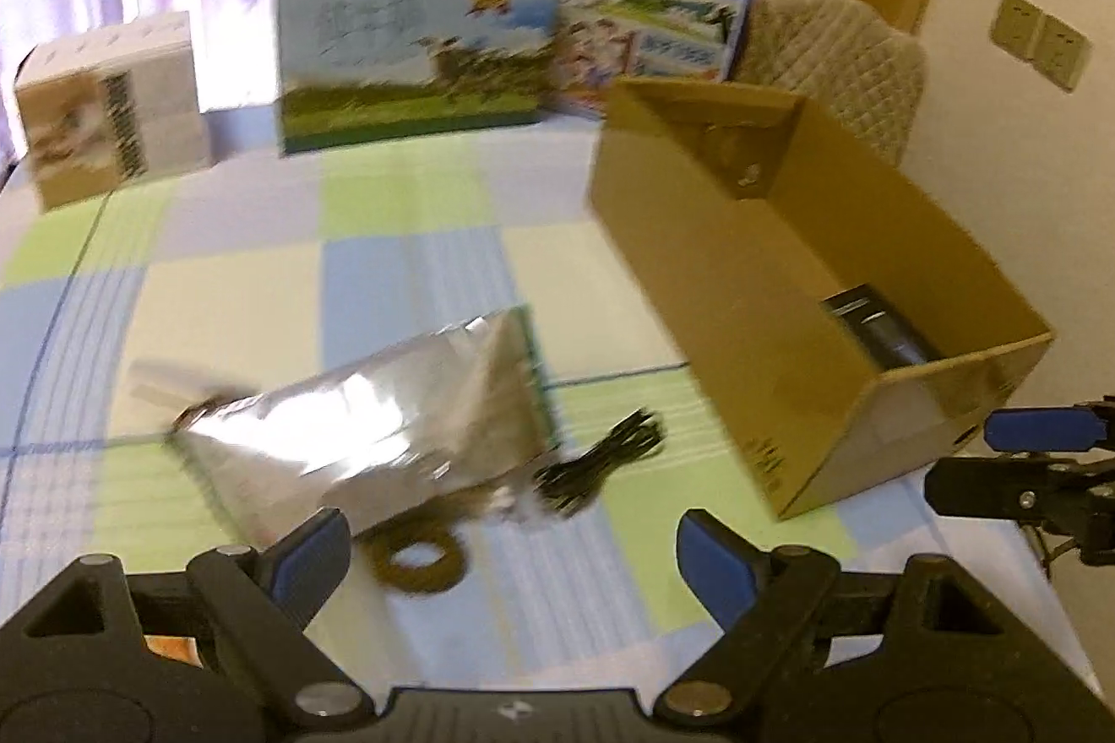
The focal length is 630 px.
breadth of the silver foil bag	7.7 centimeters
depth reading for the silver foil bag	30.7 centimeters
